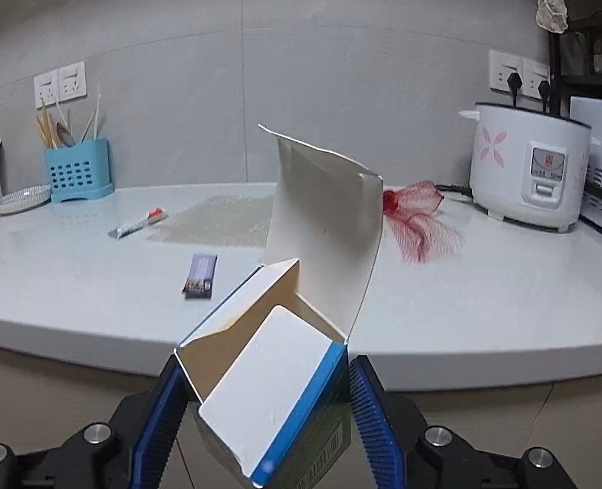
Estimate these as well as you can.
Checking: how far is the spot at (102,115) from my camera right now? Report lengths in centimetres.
71.6 centimetres
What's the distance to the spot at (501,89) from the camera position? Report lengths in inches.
25.7 inches
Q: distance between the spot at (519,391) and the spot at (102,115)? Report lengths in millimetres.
903 millimetres
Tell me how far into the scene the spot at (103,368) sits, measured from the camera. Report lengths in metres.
0.276 metres
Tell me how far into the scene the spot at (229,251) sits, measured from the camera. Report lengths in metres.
0.423 metres
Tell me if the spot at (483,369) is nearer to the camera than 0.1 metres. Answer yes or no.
No
